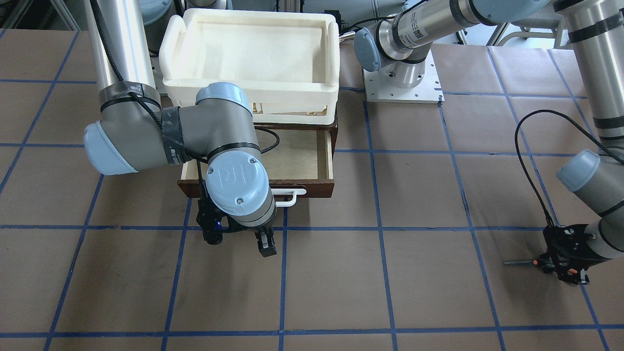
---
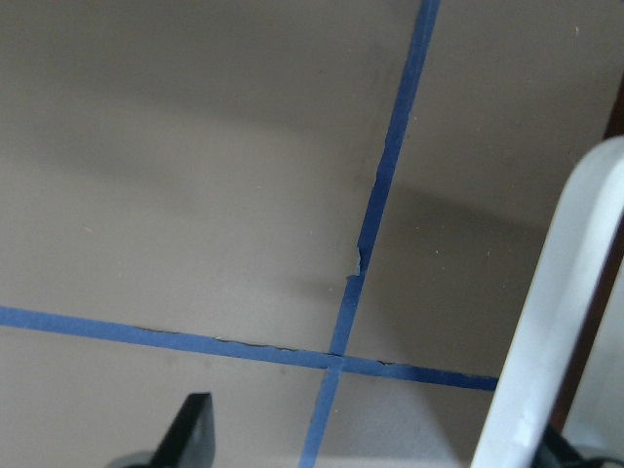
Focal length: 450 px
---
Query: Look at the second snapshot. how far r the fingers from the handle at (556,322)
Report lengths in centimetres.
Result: approx. 7.3 centimetres
